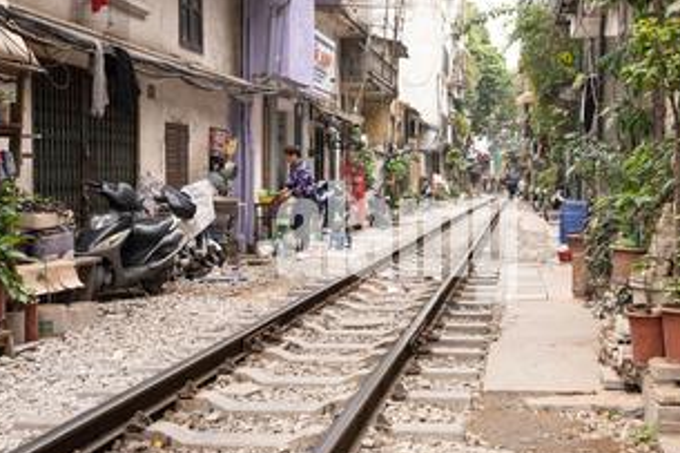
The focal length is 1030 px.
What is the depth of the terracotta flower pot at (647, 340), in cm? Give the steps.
Endpoints: (637, 307), (645, 366)
True size ≈ 37.9 cm
Apparent size = √((645 − 637)² + (366 − 307)²) = 60 px
Depth = focal length × true size ÷ apparent size = 1030 × 37.9 ÷ 60 = 650.6 cm
